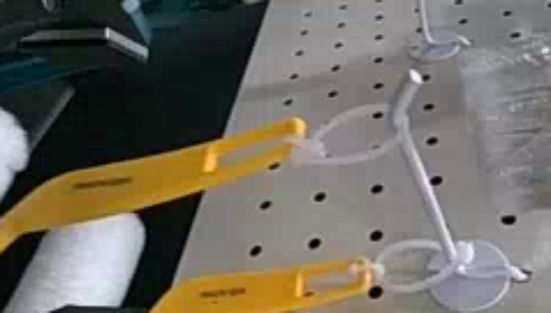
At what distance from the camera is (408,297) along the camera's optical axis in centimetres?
19.1

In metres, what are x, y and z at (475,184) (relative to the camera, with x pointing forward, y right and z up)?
(0.221, 0.093, -0.013)

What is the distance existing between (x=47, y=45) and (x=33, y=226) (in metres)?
0.058

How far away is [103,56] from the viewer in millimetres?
154

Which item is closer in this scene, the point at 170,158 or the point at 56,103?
the point at 170,158

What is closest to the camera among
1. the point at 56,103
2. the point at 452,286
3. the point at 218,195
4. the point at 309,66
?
the point at 452,286

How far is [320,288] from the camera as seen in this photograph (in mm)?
203

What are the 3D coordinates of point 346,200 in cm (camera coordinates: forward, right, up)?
(24.3, 3.5, -2.2)

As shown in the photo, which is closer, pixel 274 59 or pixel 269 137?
pixel 269 137

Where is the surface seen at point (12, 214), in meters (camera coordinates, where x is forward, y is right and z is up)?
(0.172, -0.080, -0.018)

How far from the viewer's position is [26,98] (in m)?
0.430

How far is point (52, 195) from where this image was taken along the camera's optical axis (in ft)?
0.566

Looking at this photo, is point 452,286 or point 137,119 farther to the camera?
point 137,119

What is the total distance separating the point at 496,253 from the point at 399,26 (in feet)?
0.676

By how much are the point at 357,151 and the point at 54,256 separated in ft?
0.489

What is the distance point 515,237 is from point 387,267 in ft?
0.179

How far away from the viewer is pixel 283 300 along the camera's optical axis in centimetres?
20.1

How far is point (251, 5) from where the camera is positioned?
18.65 inches

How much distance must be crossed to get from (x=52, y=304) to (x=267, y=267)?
0.087 metres

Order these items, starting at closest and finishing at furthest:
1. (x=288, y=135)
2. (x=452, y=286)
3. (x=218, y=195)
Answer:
(x=288, y=135)
(x=452, y=286)
(x=218, y=195)

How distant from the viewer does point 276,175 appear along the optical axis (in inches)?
10.84

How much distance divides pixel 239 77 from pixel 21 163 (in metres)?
0.191

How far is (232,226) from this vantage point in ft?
0.845
